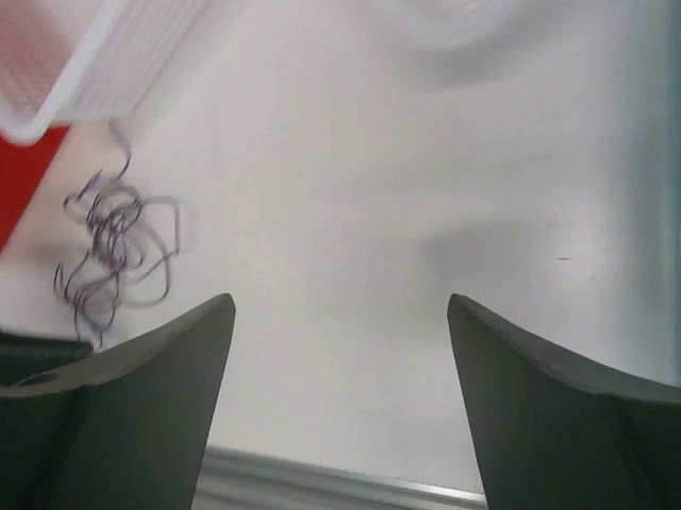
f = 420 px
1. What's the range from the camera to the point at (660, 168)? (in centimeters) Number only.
28
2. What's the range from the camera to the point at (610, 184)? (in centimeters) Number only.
29
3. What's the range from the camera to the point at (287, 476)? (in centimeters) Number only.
40
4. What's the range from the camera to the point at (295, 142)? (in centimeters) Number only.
38
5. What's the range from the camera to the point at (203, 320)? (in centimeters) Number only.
12
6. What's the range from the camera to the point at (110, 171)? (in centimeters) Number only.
46
